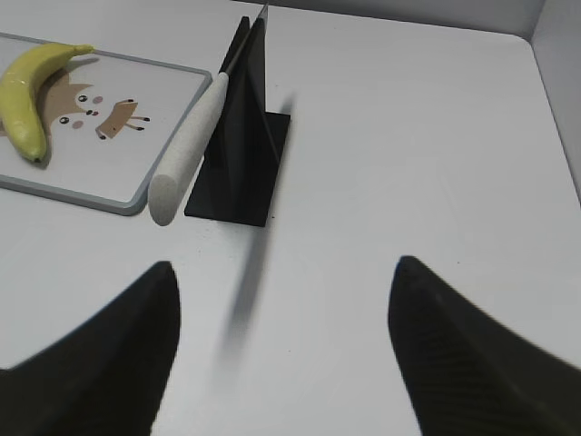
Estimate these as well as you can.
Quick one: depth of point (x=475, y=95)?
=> ~55.7 cm
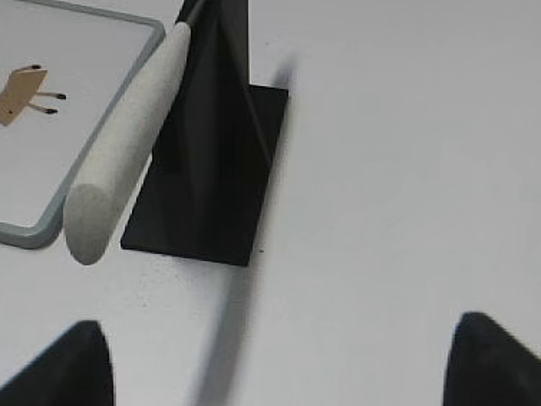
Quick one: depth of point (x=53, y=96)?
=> ~50.6 cm
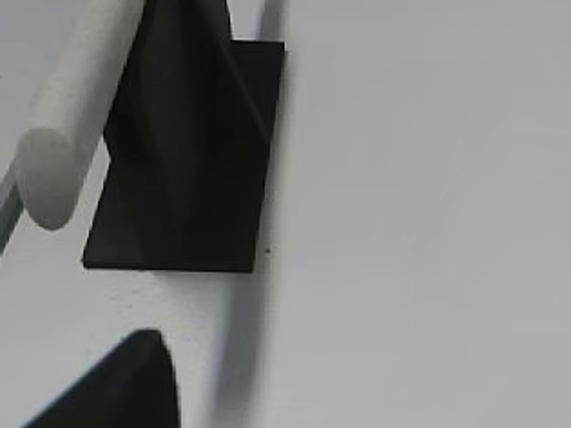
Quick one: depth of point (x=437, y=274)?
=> ~42.0 cm
